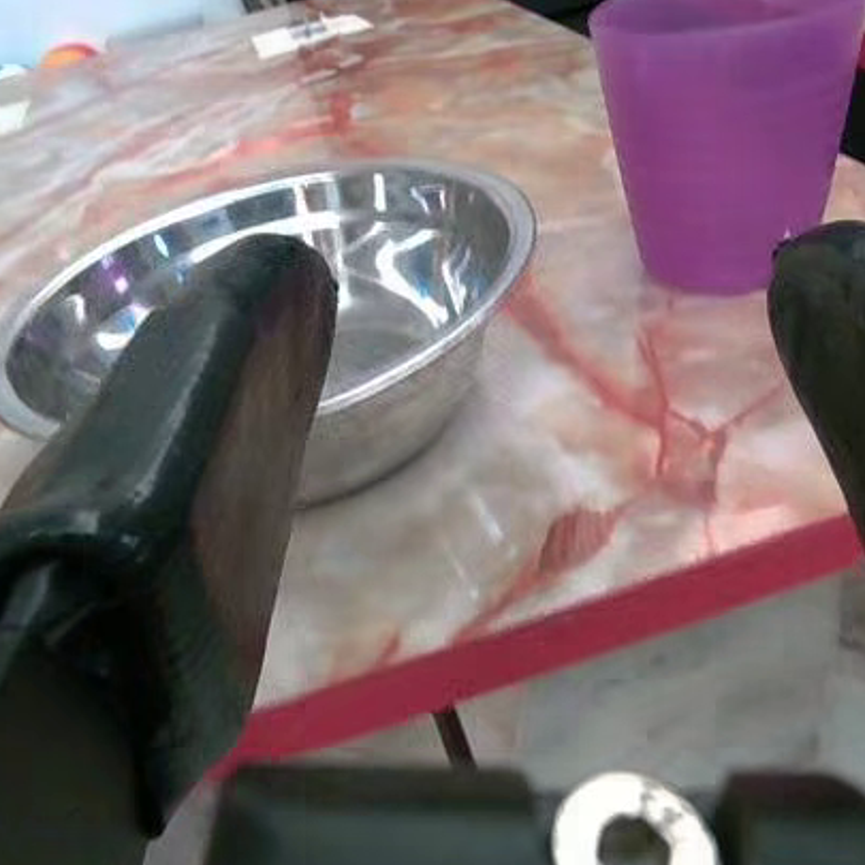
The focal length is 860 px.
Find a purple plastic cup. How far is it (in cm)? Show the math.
Position in the image: (731, 124)
Endpoints: (611, 129), (842, 129)
Apparent span = 842 - 611 = 231 px
True span ~ 6.8 cm
Depth = focal length * true span / apparent span = 860 * 6.8 / 231 = 25.3 cm
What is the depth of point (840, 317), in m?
0.084
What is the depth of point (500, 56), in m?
0.600
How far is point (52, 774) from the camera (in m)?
0.060
